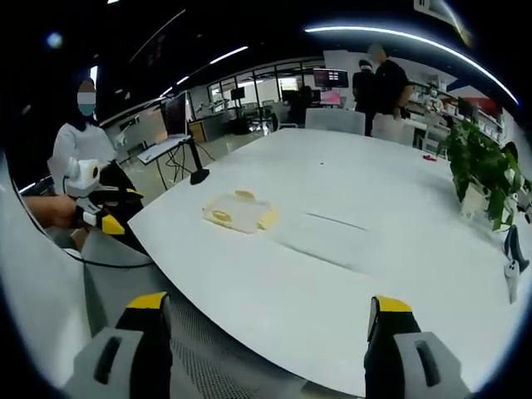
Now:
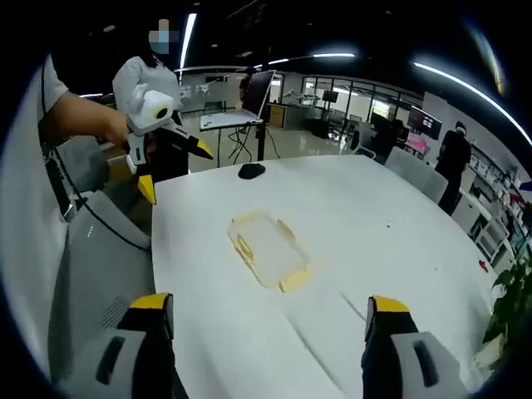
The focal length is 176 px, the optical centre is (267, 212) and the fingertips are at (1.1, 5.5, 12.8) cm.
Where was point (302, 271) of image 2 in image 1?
[270, 211]
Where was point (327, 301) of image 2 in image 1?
[298, 220]
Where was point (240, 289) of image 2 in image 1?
[232, 243]
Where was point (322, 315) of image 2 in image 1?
[300, 229]
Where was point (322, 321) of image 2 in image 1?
[302, 233]
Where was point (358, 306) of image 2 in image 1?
[325, 215]
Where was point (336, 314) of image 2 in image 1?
[311, 225]
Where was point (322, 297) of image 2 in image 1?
[294, 219]
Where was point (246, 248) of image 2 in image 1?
[222, 214]
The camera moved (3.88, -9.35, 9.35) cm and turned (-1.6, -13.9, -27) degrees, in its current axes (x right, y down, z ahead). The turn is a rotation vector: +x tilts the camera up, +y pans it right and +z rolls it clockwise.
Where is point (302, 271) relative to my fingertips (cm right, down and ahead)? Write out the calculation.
Match in image 1: (270, 211)
Lens distortion: too large to triangulate
Depth ≈ 30.4 cm
Right of the camera ≈ 6.5 cm
Down from the camera ≈ 10.9 cm
Offset = (right, down, depth) − fingertips = (6.5, 10.9, 30.4) − (1.1, 5.5, 12.8) = (5.4, 5.4, 17.6) cm
Would the fingertips close on that exact spot? no
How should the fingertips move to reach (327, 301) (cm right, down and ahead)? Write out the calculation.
Match in image 1: (298, 220)
Lens distortion: too large to triangulate
Depth ≈ 25.7 cm
Right of the camera ≈ 10.1 cm
Down from the camera ≈ 15.0 cm
Offset = (right, down, depth) − fingertips = (10.1, 15.0, 25.7) − (1.1, 5.5, 12.8) = (9.0, 9.5, 12.9) cm
Would the fingertips close on that exact spot? no
